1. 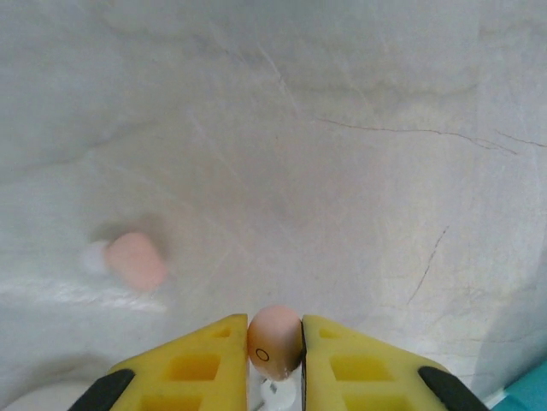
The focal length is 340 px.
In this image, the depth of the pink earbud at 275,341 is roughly 0.082 metres.
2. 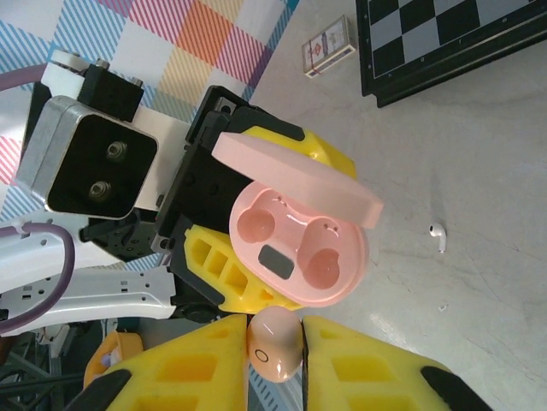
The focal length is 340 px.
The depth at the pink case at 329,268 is 0.121 metres.
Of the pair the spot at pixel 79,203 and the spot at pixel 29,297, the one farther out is the spot at pixel 29,297.
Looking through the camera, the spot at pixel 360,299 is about 0.426 metres away.
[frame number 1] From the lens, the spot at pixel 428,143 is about 0.151 metres away.
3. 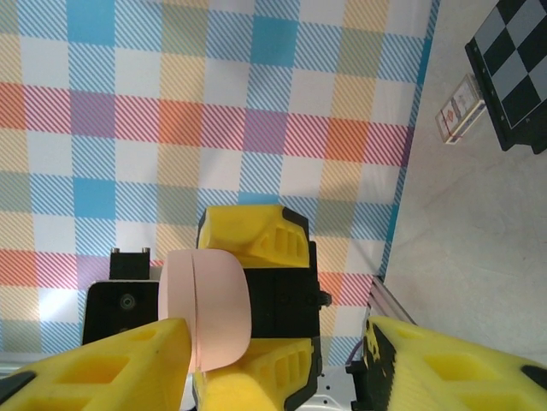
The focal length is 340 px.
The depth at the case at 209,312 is 0.097 metres.
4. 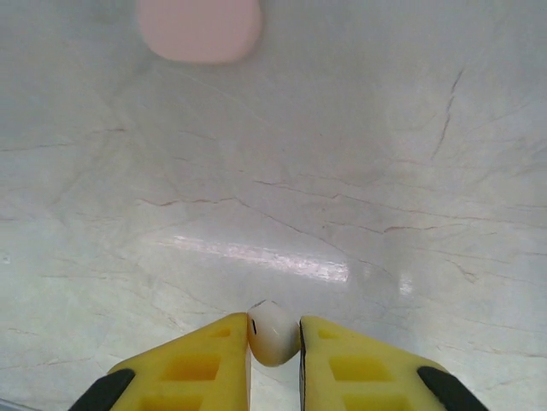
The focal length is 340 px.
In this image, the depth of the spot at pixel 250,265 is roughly 0.219 metres.
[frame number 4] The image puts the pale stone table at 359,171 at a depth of 0.185 metres.
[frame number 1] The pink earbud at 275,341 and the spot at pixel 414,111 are 0.113 metres apart.
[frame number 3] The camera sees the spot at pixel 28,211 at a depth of 0.716 metres.
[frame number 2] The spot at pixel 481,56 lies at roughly 0.357 metres from the camera.
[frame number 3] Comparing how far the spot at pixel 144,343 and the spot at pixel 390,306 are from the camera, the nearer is the spot at pixel 144,343.
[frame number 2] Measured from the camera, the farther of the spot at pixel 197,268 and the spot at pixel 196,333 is the spot at pixel 197,268.
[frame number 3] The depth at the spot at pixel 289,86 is 0.684 metres.
